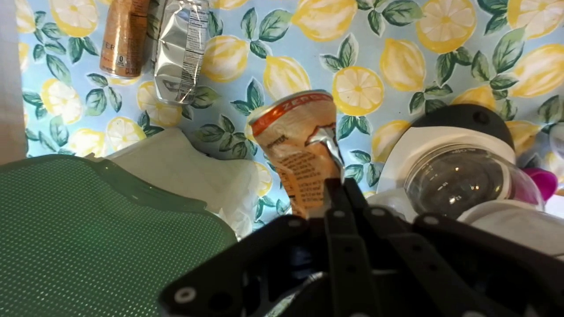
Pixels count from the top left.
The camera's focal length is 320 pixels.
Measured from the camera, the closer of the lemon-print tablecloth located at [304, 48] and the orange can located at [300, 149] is the orange can.
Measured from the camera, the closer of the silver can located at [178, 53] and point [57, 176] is point [57, 176].
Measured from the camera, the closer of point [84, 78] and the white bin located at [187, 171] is the white bin located at [187, 171].
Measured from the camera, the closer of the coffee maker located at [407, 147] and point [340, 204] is point [340, 204].
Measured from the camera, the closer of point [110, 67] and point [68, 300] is point [68, 300].
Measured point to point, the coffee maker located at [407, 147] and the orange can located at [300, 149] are 363 mm apart.
